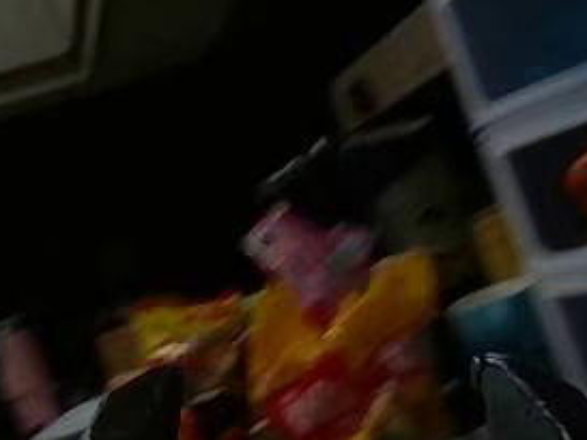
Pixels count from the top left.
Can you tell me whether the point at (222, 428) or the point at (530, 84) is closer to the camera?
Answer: the point at (530, 84)
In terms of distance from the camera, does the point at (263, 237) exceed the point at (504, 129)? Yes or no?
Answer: yes
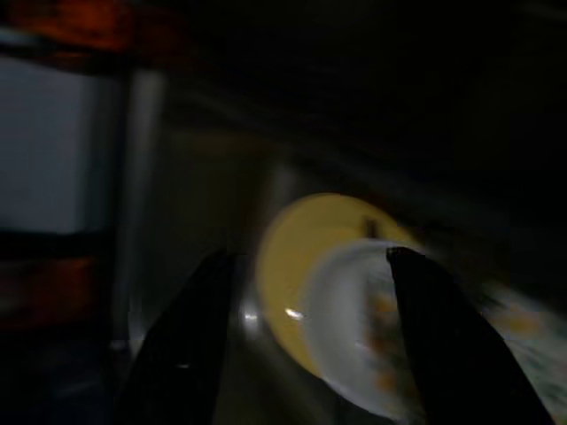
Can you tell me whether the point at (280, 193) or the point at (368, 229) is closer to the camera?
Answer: the point at (368, 229)
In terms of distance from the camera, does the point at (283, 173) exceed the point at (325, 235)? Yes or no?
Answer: yes
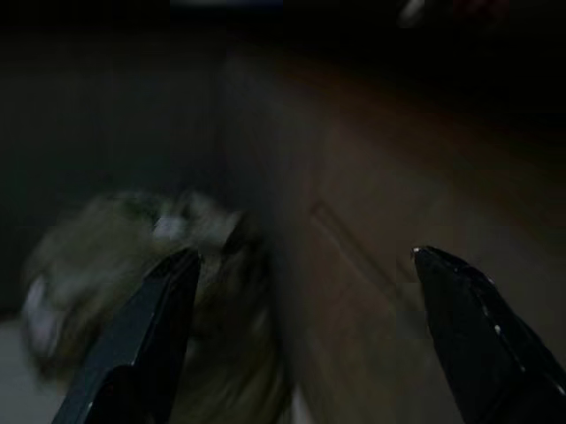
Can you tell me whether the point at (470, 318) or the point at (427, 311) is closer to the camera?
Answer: the point at (470, 318)
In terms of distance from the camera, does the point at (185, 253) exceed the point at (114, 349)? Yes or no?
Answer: yes
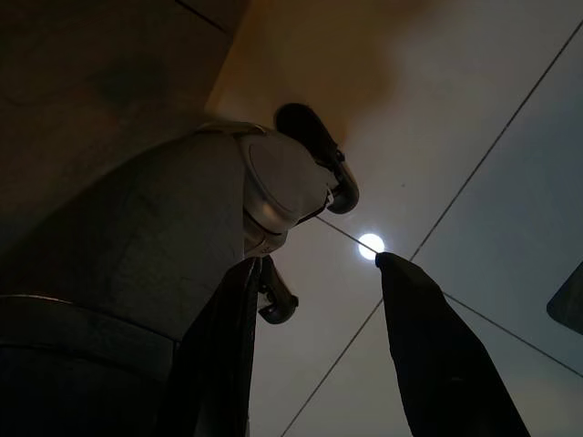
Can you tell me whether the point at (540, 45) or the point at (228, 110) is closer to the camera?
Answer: the point at (540, 45)
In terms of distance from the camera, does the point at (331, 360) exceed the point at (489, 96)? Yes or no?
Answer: yes
